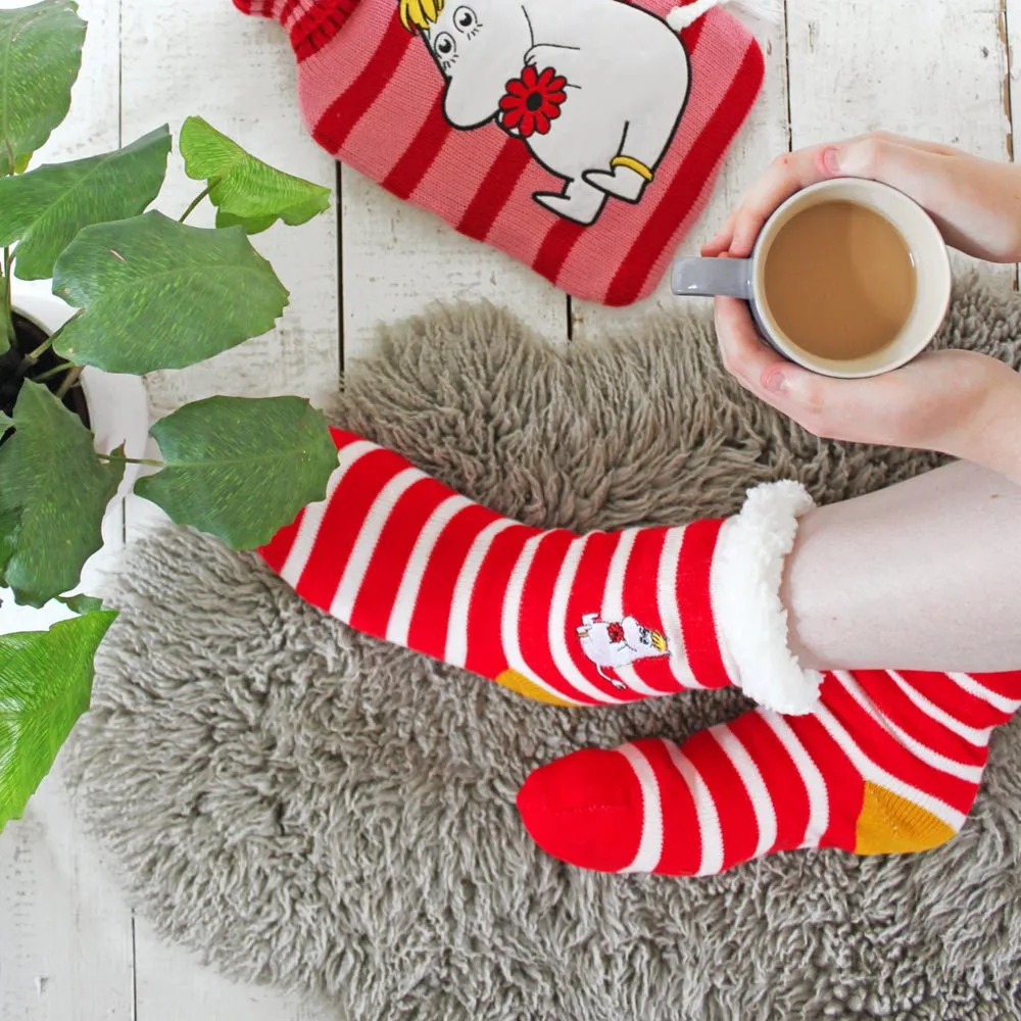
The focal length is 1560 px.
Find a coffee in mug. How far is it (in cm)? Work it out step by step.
Location: (838, 278)
Endpoints: (673, 276), (949, 280)
Size in pixels = √((949 − 673)² + (280 − 276)²) = 276 px
True size ≈ 12.1 cm
Depth = focal length × true size ÷ size in pixels = 1560 × 12.1 ÷ 276 = 68.4 cm
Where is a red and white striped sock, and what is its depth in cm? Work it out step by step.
Location: (551, 589)
Endpoints: (274, 540), (817, 675)
Size in pixels = √((817 − 274)² + (675 − 540)²) = 560 px
True size ≈ 30.5 cm
Depth = focal length × true size ÷ size in pixels = 1560 × 30.5 ÷ 560 = 85.0 cm
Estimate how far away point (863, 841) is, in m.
0.860
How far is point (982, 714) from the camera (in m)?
0.835
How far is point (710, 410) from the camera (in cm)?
88.5
